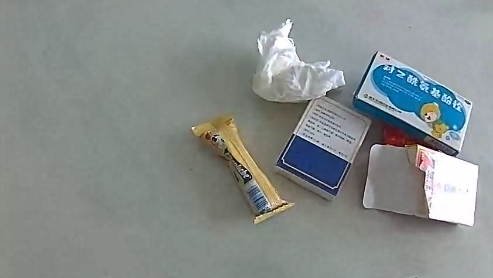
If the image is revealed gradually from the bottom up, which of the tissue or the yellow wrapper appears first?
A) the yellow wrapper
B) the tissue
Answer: A
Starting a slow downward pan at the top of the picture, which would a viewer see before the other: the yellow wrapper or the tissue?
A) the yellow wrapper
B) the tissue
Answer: B
